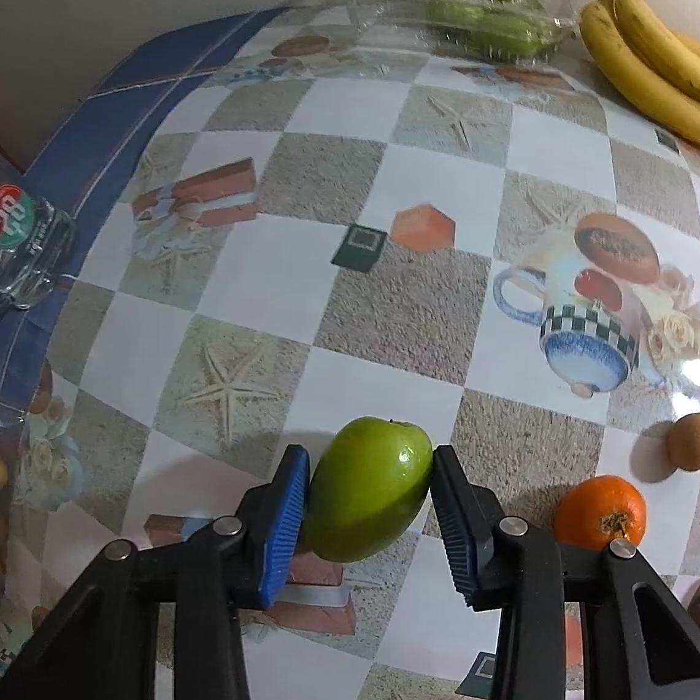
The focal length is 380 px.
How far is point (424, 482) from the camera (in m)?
0.110
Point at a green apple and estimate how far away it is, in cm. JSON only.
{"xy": [370, 484], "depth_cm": 10.4}
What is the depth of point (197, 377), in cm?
16.4
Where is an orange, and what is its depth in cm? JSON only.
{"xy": [598, 511], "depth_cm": 10.2}
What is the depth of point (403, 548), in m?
0.133
